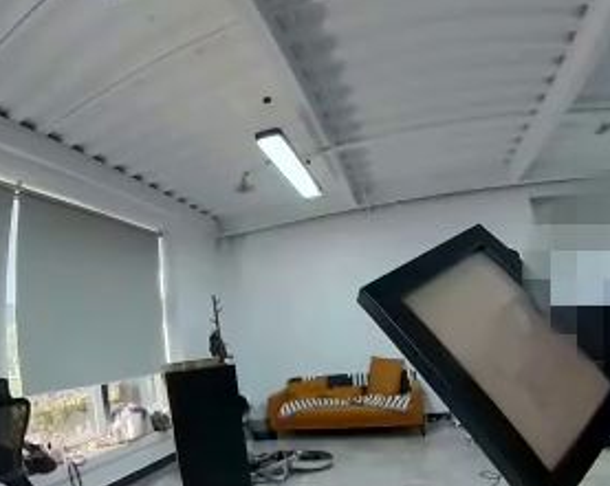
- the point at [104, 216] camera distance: 115.1 in.
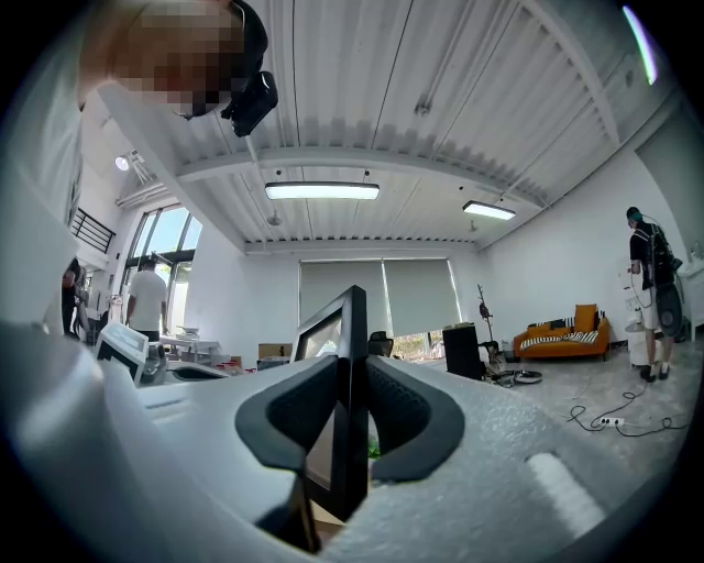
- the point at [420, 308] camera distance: 126.1 in.
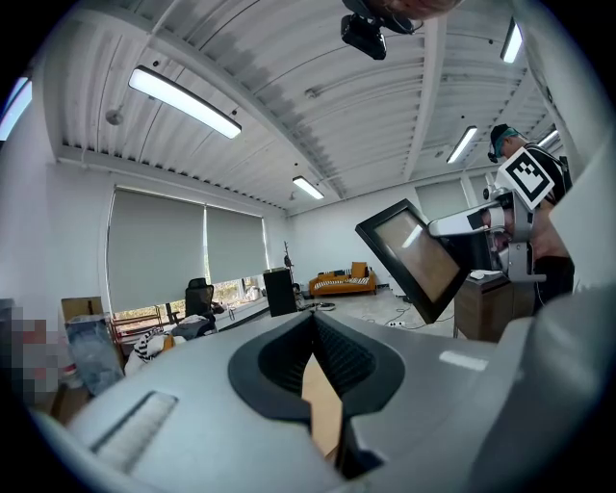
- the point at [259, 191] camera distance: 121.1 in.
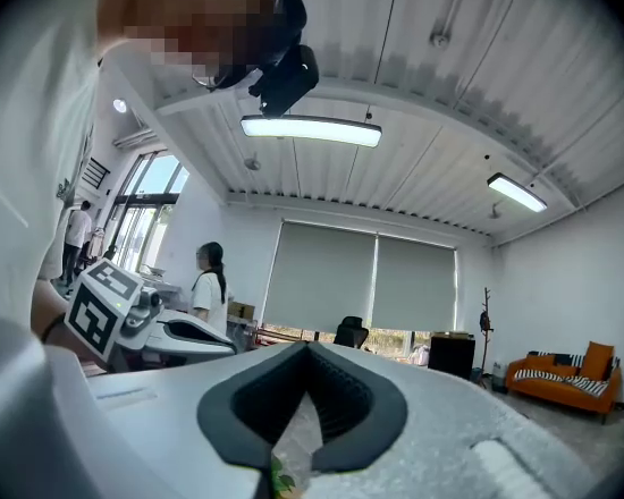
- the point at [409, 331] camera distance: 96.6 in.
